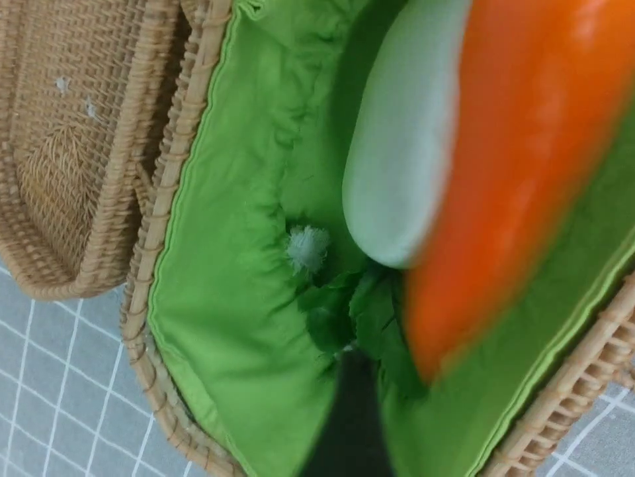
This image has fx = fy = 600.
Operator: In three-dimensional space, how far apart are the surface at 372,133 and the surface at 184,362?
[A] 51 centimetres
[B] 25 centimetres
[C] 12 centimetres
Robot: [C] 12 centimetres
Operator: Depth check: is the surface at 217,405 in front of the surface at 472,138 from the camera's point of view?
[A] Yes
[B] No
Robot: [B] No
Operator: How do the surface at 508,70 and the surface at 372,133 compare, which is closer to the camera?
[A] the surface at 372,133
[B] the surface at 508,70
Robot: [B] the surface at 508,70
